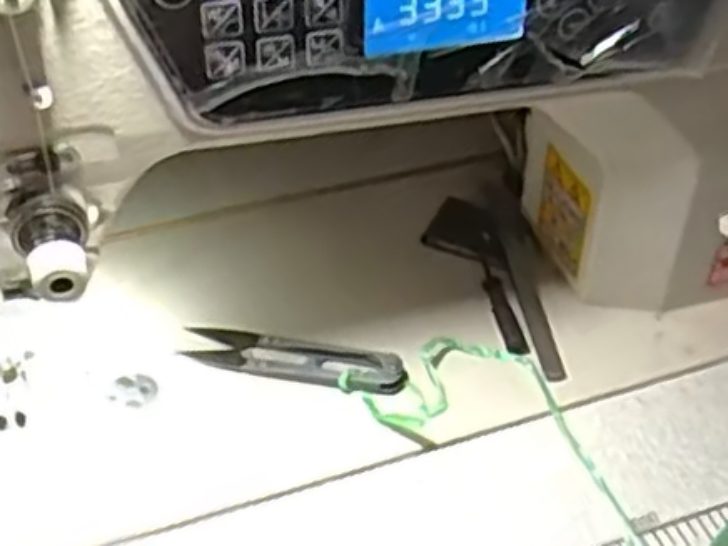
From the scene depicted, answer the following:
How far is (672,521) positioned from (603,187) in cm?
14.2

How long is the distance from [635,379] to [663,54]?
15.6cm

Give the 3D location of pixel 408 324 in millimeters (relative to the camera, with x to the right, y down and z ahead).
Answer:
(21, 24, 488)

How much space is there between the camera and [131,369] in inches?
18.16

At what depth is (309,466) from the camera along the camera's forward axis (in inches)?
16.90

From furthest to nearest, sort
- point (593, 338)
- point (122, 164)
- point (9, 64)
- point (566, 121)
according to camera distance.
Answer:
point (593, 338) → point (566, 121) → point (122, 164) → point (9, 64)

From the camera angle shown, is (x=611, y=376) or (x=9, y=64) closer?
(x=9, y=64)

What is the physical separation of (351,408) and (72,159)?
16.2cm

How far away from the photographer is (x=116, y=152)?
0.349 meters

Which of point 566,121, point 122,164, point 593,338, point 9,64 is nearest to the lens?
point 9,64

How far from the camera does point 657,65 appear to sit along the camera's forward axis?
368mm

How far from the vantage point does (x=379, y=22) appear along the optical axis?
1.125 feet

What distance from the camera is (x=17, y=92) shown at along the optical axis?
321mm

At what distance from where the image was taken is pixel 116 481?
1.404ft

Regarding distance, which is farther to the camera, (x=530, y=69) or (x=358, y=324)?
(x=358, y=324)

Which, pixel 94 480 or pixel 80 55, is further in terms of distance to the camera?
pixel 94 480

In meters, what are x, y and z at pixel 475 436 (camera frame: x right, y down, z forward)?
(0.046, 0.069, 0.437)

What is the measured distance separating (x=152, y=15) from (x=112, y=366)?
193 millimetres

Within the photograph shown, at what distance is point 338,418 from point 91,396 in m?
0.105

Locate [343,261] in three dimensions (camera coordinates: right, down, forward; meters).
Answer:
(-0.010, -0.006, 0.519)

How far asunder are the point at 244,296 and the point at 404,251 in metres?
0.081

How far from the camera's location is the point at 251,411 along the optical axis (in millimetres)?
447

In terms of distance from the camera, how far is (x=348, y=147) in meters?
0.563
